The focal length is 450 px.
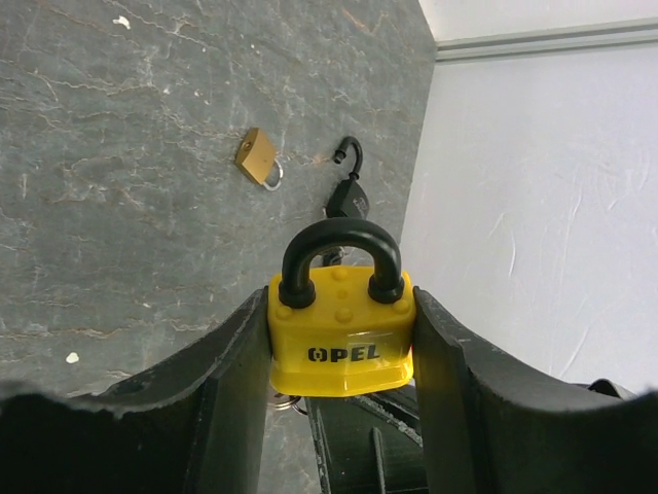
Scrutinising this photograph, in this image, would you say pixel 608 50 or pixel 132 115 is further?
pixel 608 50

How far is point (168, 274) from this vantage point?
0.322 metres

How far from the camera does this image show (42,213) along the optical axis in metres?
0.246

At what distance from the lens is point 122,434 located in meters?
0.047

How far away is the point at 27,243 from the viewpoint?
0.242 m

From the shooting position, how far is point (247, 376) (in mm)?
100

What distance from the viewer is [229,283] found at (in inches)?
14.86

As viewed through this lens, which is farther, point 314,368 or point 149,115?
point 149,115

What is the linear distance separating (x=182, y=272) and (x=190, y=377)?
264 millimetres

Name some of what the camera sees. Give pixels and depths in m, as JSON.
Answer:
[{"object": "yellow padlock", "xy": [341, 345], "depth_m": 0.130}, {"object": "bench", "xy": [62, 154], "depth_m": 0.252}, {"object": "black padlock", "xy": [348, 190], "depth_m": 0.495}, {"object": "brass padlock", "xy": [257, 156], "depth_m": 0.371}]

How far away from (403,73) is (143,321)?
19.96 inches

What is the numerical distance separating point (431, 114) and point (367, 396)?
69.1 cm

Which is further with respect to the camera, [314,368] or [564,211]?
[564,211]

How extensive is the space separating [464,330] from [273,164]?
0.324 metres

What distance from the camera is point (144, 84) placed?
0.290 meters

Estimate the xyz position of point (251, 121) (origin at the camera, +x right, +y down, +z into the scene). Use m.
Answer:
(-0.065, -0.105, 0.379)

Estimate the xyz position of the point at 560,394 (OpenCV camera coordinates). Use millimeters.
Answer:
(36, 23, 66)

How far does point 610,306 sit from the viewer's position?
58.0 centimetres
